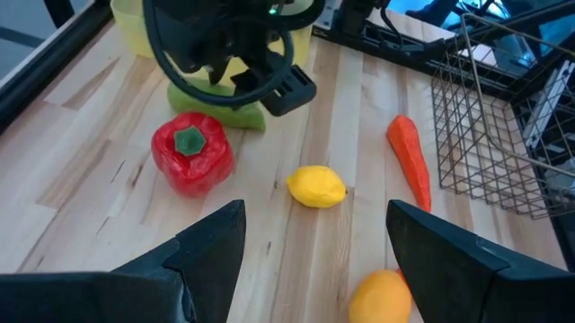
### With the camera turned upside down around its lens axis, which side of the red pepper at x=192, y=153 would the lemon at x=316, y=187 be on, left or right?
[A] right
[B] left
B

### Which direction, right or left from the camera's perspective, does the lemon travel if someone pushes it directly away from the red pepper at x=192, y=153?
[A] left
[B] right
B

